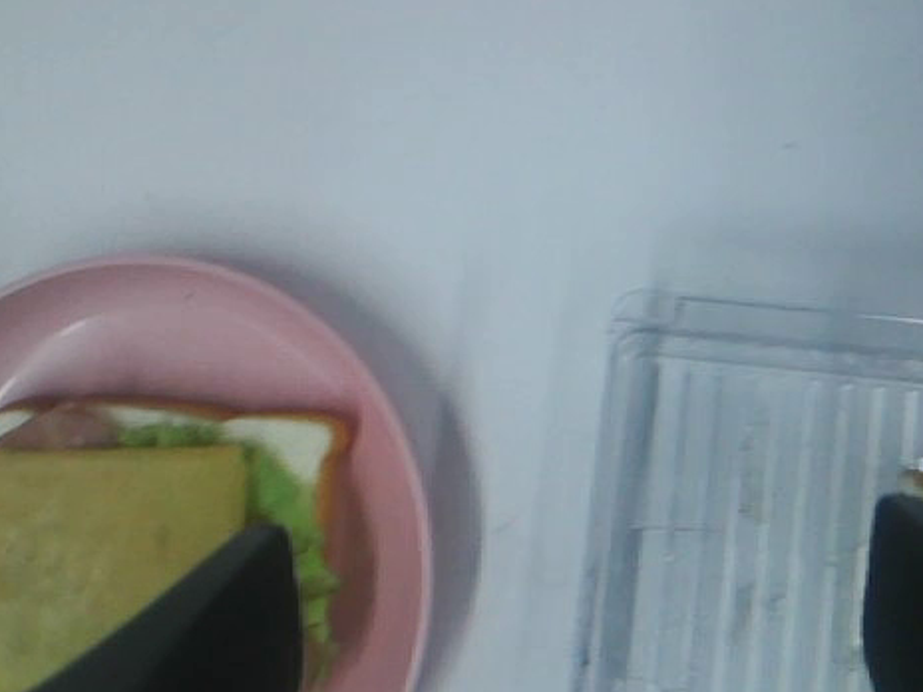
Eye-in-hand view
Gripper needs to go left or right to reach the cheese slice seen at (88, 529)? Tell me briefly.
Left.
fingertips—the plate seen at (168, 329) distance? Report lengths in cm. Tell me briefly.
My estimate: 26.7cm.
